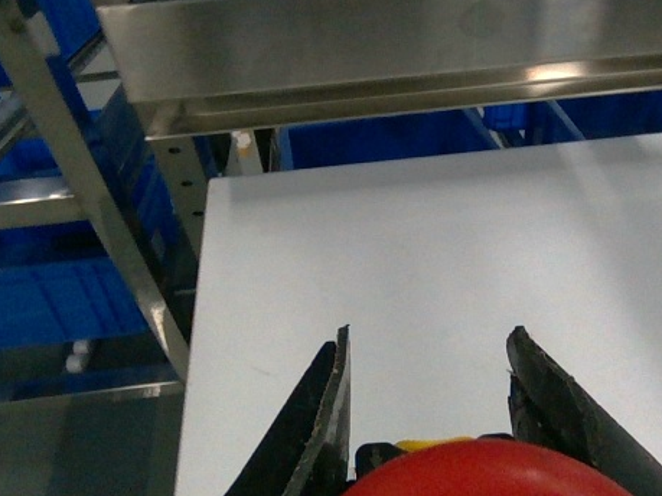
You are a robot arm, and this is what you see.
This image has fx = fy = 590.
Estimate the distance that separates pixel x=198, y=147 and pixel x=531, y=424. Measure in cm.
59.8 centimetres.
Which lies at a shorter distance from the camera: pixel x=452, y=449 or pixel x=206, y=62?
Pixel x=452, y=449.
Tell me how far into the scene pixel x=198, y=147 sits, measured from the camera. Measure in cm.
64.2 centimetres.
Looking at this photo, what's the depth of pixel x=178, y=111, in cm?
45.7 centimetres.
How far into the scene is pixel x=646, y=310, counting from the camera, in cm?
40.5 centimetres.
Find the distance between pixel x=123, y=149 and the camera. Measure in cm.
69.3 centimetres.
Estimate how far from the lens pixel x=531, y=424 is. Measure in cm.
8.5 centimetres.
